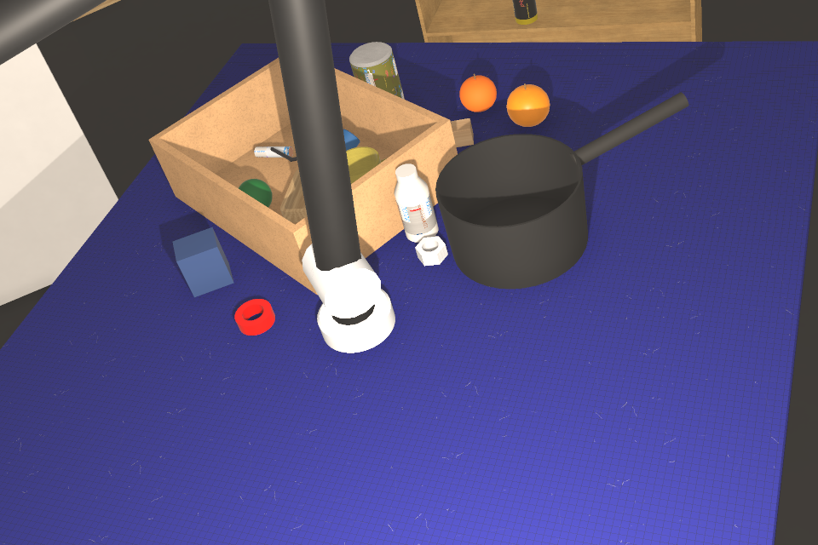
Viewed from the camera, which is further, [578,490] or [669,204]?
[669,204]

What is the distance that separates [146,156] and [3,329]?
778mm

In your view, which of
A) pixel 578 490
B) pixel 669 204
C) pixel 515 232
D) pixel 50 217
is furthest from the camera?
pixel 50 217

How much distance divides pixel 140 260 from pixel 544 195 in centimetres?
64.3

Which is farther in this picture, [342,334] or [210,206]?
[210,206]

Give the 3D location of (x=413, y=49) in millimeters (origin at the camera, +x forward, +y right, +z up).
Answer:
(1893, 9, 417)

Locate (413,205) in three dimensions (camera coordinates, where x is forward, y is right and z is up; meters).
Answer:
(1.443, 0.007, 0.095)

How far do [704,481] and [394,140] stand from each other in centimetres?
77.3

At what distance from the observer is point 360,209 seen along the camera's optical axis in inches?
56.76

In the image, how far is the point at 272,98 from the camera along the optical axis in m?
1.75

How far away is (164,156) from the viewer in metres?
1.62

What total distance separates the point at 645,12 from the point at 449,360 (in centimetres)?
159.1

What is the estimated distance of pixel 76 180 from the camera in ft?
9.05

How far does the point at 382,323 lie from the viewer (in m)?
1.34

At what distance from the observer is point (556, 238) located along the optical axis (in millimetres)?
1332

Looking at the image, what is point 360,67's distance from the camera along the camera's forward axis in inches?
66.23

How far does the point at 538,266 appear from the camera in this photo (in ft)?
4.44
